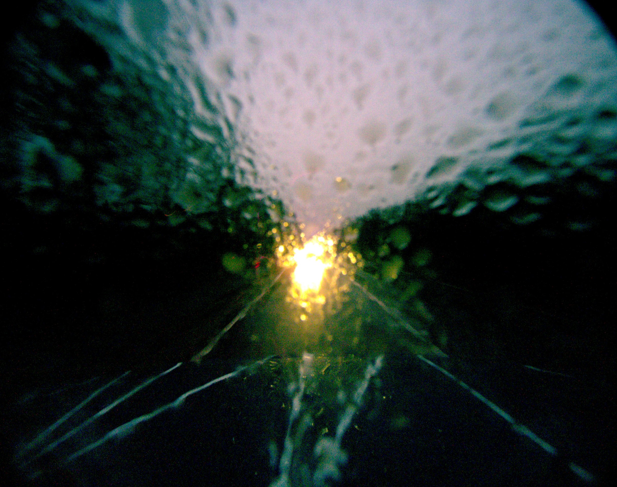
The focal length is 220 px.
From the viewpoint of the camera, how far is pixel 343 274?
11877mm

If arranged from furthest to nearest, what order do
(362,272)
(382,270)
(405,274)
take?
1. (382,270)
2. (362,272)
3. (405,274)

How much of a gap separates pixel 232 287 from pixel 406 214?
1071 inches

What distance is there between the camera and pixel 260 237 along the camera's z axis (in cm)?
4740

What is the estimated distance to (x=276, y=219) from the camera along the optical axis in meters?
52.8

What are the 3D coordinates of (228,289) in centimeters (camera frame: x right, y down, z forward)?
(-344, 187, 923)

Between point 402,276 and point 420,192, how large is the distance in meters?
20.8

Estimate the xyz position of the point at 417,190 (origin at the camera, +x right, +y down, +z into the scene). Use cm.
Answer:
(1374, -711, 2763)

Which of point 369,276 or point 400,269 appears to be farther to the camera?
point 400,269

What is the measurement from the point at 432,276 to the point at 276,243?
56846 mm

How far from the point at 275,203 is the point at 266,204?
7.99 metres

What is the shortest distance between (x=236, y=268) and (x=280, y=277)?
853 cm

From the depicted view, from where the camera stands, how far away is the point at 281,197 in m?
65.2

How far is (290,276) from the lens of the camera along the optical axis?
11261 millimetres

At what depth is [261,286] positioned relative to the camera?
9212 mm

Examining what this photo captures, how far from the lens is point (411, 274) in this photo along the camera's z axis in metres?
12.0

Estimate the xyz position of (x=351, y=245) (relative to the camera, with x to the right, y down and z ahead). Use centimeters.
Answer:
(1221, -10, 6249)

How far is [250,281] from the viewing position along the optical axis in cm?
1093

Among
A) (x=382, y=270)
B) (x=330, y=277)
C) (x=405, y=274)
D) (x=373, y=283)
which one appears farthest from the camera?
(x=382, y=270)

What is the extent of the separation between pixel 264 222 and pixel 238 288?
40245mm

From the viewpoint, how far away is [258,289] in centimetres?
874

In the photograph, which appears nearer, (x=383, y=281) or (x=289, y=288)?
(x=289, y=288)

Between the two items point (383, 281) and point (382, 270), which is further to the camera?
point (382, 270)
